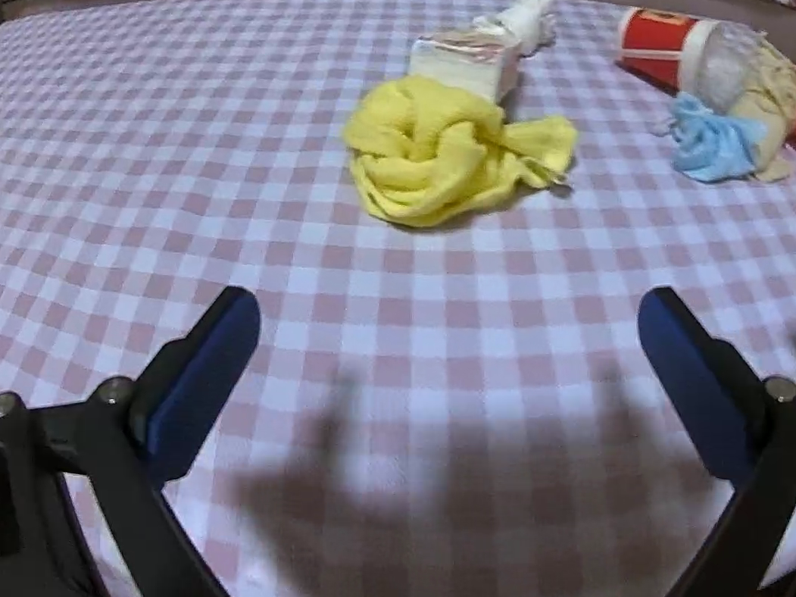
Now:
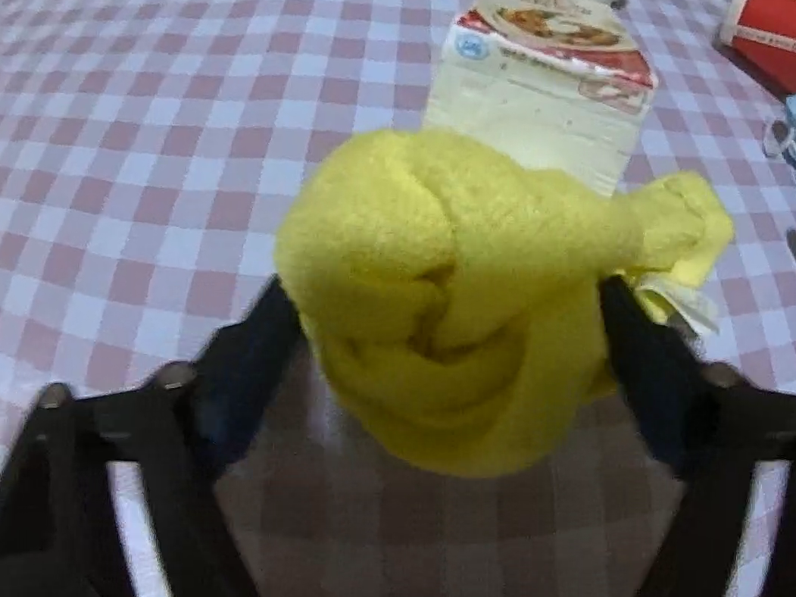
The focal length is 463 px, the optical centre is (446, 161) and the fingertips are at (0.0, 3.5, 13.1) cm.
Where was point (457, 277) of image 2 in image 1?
[412, 126]
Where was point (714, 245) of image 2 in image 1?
[564, 143]
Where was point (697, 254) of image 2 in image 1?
[553, 148]
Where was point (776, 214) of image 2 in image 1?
[656, 175]
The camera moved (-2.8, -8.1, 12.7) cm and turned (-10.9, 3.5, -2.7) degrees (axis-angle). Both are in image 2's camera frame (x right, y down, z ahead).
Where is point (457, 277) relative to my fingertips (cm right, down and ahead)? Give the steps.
In image 1: (412, 126)
Lens distortion: small
Corrected for the turn = (412, 126) rotated by (10.9, -3.5, 2.7) degrees = (386, 32)
Shift in y = 32 - 277 = -245 px
Pixels from centre = 32 - 161 = -129 px
Depth = (focal length · move down - pixels from centre · move ahead) / shift = (463 · (-8.1) - (-129) · 12.7) / (-245) = (-3750.3 - (-1638.3)) / (-245) = -2112 / (-245) = 8.6 cm
Right of the camera = (x - centre x) · depth / focal length = (457 - 446) · 8.6 / 463 = 0.2 cm
Down from the camera = (y - centre y) · depth / focal length = (277 - 161) · 8.6 / 463 = 2.2 cm
From the fingertips = (right, down, depth) - fingertips = (0.2, 2.2, 8.6) - (0.0, 3.5, 13.1) = (0.2, -1.3, -4.5) cm
Between the fingers? no
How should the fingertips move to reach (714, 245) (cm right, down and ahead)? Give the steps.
In image 1: (564, 143)
Lens distortion: noticeable, but triangulation still works here
Corrected for the turn = (564, 143) rotated by (10.9, -3.5, 2.7) degrees = (540, 59)
Shift in y = 59 - 245 = -186 px
Pixels from centre = 59 - 161 = -102 px
Depth = (focal length · move down - pixels from centre · move ahead) / shift = (463 · (-8.1) - (-102) · 12.7) / (-186) = (-3750.3 - (-1295.4)) / (-186) = -2454.9 / (-186) = 13.2 cm
Right of the camera ≈ 8.8 cm
Down from the camera ≈ 2.7 cm
From the fingertips = (right, down, depth) - fingertips = (8.8, 2.7, 13.2) - (0.0, 3.5, 13.1) = (8.8, -0.8, 0.1) cm
Between the fingers? no
